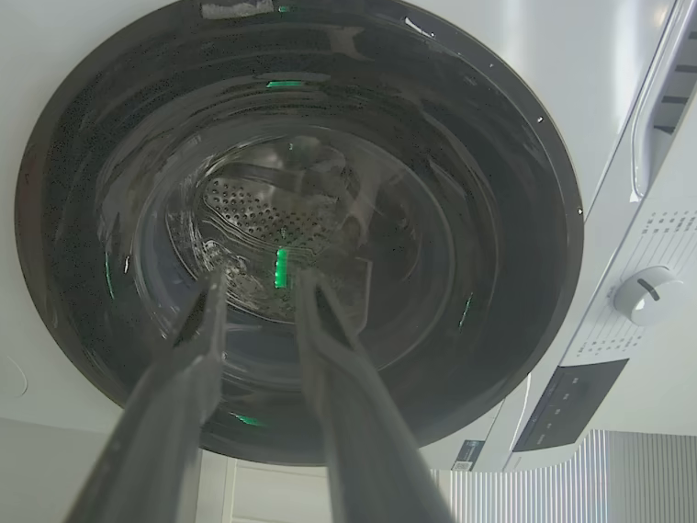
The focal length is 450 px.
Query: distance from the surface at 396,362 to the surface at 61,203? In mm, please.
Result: 367 mm
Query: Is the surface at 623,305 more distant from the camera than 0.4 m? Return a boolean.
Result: true
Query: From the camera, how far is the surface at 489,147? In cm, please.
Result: 35.2 cm
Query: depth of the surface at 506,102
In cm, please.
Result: 33.1 cm
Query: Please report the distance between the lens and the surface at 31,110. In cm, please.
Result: 34.5 cm
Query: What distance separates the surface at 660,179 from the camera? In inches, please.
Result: 16.6 in
